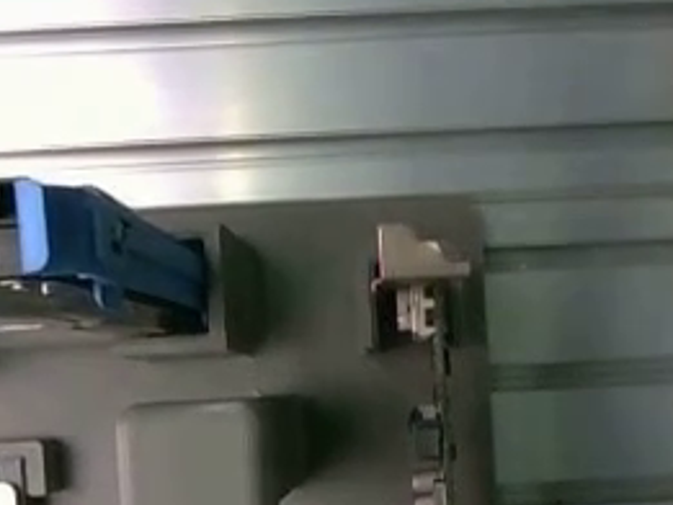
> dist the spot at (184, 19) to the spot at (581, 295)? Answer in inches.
6.3 inches
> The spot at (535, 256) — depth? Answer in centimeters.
33.7 centimeters
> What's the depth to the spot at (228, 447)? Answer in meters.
0.194 meters
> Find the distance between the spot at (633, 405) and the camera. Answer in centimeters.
32.8 centimeters
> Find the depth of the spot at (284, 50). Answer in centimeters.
35.4 centimeters
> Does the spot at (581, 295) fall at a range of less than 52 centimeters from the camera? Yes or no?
Yes
